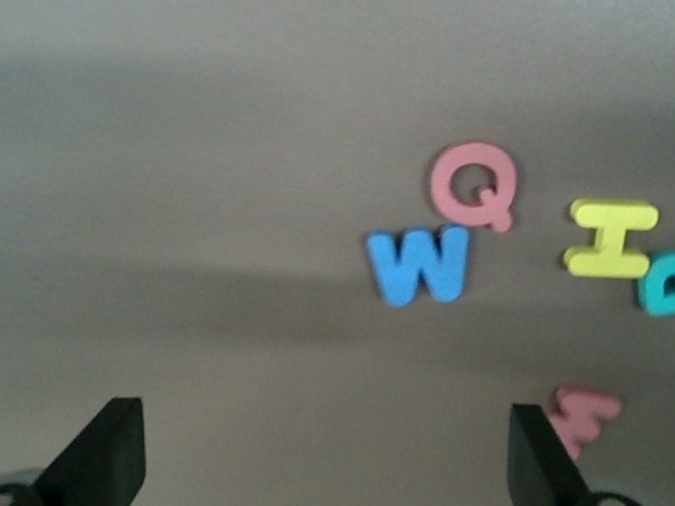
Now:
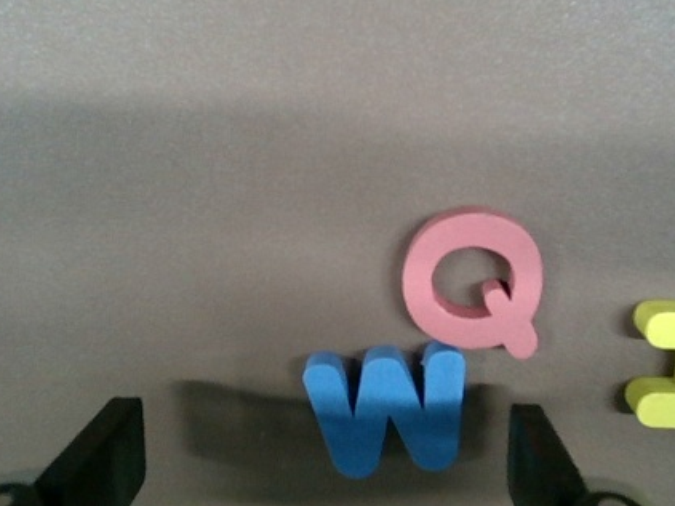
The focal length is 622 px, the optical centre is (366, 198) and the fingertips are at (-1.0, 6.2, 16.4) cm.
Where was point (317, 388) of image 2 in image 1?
[375, 250]
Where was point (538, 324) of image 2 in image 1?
[512, 212]
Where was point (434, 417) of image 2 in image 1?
[447, 268]
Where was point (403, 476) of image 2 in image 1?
[426, 307]
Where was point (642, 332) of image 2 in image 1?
[573, 217]
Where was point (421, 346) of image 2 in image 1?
[441, 225]
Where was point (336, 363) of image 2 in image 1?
[387, 235]
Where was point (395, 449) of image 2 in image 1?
[423, 288]
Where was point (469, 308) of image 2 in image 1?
[471, 201]
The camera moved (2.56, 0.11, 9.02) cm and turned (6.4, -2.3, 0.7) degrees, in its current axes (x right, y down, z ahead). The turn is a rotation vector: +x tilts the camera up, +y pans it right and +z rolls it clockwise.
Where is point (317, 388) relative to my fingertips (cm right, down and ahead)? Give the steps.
Same point in image 1: (375, 250)
Lens distortion: small
With the camera's turn undone = (375, 250) rotated by (-6.4, 2.3, -0.7) degrees = (401, 321)
Parallax in x = 401 - 317 = 84 px
Pixels from centre = 401 - 366 = 35 px
Depth = (focal length * move right - pixels from centre * move ahead) / parallax = (622 * 2.56 - 35 * 9.02) / 84 = (1592.32 - 315.7) / 84 = 1276.62 / 84 = 15.2 cm
Right of the camera = (x - centre x) * depth / focal length = (317 - 366) * 15.2 / 622 = -1.2 cm
Down from the camera = (y - centre y) * depth / focal length = (388 - 198) * 15.2 / 622 = 4.6 cm
From the fingertips = (right, down, depth) - fingertips = (-1.2, 4.6, 15.2) - (-1.0, 6.2, 16.4) = (-0.2, -1.6, -1.2) cm
Between the fingers? maybe
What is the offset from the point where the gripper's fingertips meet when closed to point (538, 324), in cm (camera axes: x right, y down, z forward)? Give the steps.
Same point in image 1: (512, 212)
Lens distortion: small
With the camera's turn undone = (512, 212) rotated by (-6.4, 2.3, -0.7) degrees = (541, 281)
Parallax in y = 281 - 324 = -43 px
Pixels from centre = 281 - 198 = 83 px
Depth = (focal length * move down - pixels from centre * move ahead) / parallax = (622 * 0.11 - 83 * 9.02) / (-43) = (68.42 - 748.66) / (-43) = -680.24 / (-43) = 15.8 cm
Right of the camera = (x - centre x) * depth / focal length = (538 - 366) * 15.8 / 622 = 4.4 cm
Down from the camera = (y - centre y) * depth / focal length = (324 - 198) * 15.8 / 622 = 3.2 cm
From the fingertips = (right, down, depth) - fingertips = (4.4, 3.2, 15.8) - (-1.0, 6.2, 16.4) = (5.4, -3.0, -0.6) cm
Between the fingers? no
